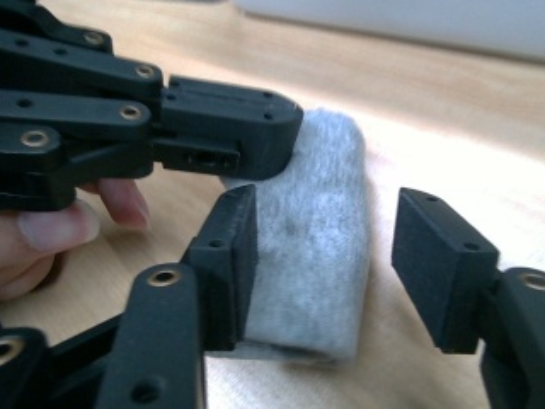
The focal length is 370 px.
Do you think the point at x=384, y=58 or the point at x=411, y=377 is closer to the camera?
The point at x=411, y=377.
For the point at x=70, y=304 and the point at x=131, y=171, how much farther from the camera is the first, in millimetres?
Around 54 millimeters.
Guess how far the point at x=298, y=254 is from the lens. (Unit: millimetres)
Around 93 millimeters.
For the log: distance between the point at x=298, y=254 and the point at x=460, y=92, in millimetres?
Around 106 millimeters.
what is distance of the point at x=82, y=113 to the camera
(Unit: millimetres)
Around 92 millimeters.
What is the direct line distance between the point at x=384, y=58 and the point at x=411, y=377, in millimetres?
Around 139 millimeters.
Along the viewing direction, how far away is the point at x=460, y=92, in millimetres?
Around 147 millimeters.
